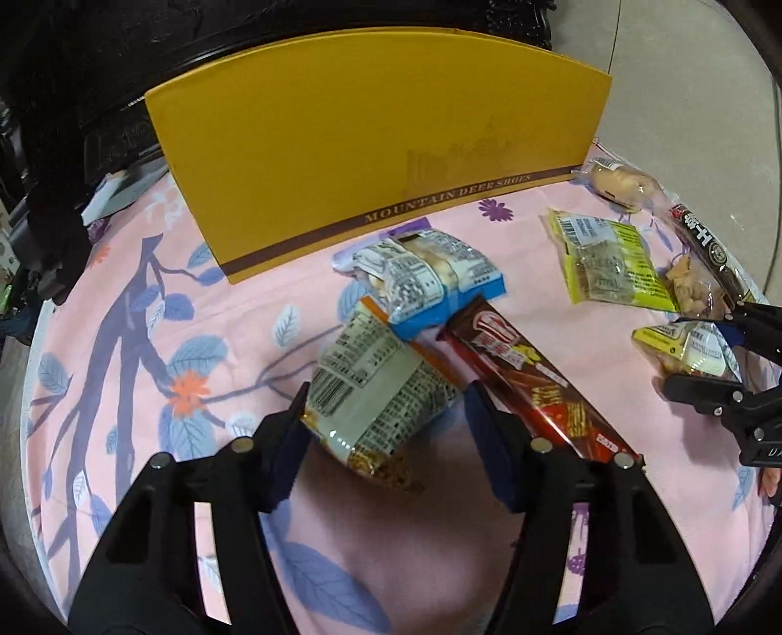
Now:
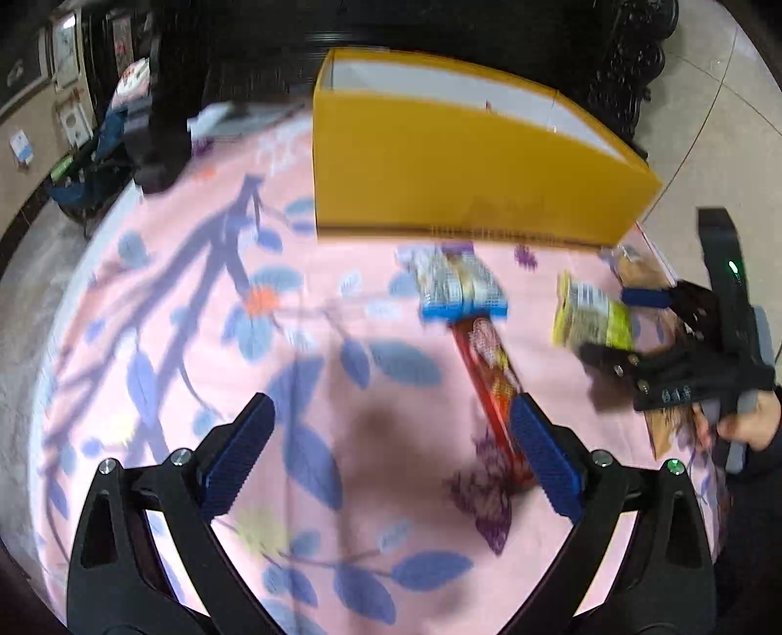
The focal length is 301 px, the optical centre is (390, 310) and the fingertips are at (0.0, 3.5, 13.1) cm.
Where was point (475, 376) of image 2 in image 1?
[504, 392]
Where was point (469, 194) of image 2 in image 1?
[402, 155]
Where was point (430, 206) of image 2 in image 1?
[358, 189]
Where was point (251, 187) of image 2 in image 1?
[148, 252]
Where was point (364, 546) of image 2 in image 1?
out of view
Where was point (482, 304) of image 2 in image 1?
[471, 286]
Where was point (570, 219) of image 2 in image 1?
[531, 145]
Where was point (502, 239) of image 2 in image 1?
[459, 199]
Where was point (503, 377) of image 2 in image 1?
[541, 378]
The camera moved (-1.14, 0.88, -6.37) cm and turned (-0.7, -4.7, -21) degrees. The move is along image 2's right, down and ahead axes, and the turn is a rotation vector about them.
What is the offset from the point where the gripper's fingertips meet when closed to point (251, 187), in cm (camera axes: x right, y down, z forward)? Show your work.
In image 1: (148, 252)
Lens distortion: too large to triangulate
Estimated depth ~ 26.1 cm
Right of the camera ~ -13.9 cm
Down from the camera ~ -12.3 cm
Offset = (right, down, depth) - fingertips = (-13.9, -12.3, 26.1) - (0.0, 3.5, 13.1) = (-13.9, -15.8, 13.0) cm
Between the fingers? no
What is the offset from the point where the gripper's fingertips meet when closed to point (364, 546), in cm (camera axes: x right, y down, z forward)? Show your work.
In image 1: out of view, so can't triangulate
Estimated depth ~ 12.2 cm
Right of the camera ~ -1.4 cm
Down from the camera ~ 12.4 cm
Offset = (right, down, depth) - fingertips = (-1.4, 12.4, 12.2) - (0.0, 3.5, 13.1) = (-1.4, 8.9, -0.9) cm
Between the fingers? no
